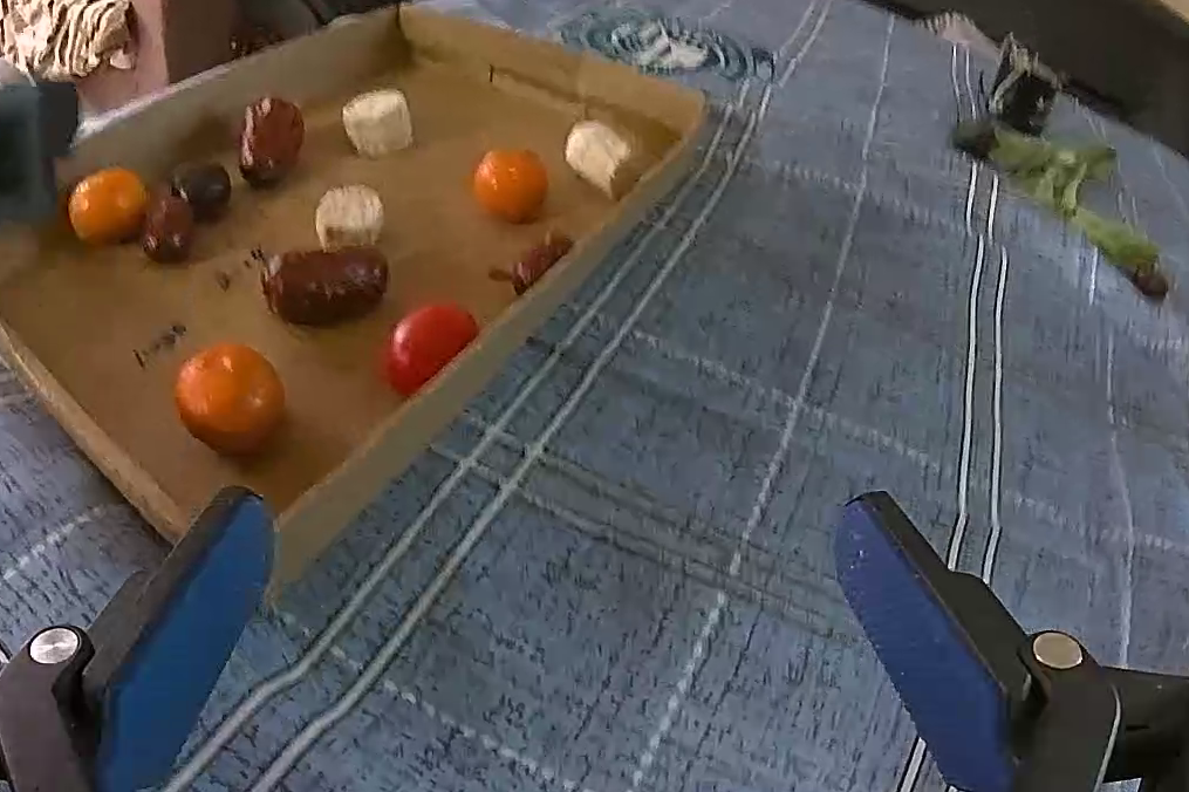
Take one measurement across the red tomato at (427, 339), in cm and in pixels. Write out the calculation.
True size ≈ 3.2 cm
Edges: (385, 380), (460, 308)
Apparent size = √((460 - 385)² + (380 - 308)²) = 104 px
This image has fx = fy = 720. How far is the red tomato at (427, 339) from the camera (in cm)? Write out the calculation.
Distance = focal length · true size / apparent size = 720 · 3.2 / 104 = 22.2 cm
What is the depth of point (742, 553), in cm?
19.8
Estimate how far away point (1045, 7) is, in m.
1.057
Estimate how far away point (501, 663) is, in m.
0.165
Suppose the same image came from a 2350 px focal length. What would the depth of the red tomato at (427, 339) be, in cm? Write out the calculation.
Distance = focal length · true size / apparent size = 2350 · 3.2 / 104 = 72.3 cm
